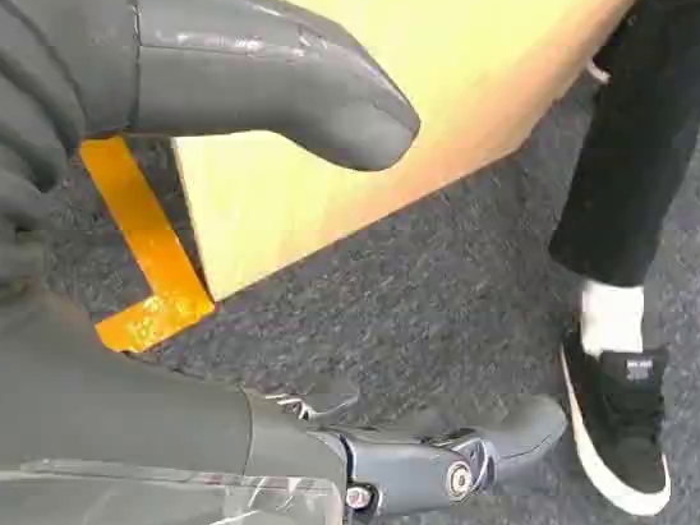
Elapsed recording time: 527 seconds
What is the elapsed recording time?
The elapsed recording time is 527 seconds.
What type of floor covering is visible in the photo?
The floor is covered with dark grey carpet.
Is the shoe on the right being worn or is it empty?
The shoe is being worn on a person's foot.
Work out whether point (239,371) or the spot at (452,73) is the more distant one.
point (239,371)
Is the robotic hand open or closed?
The robotic hand is open, with its thumb and finger spread apart.
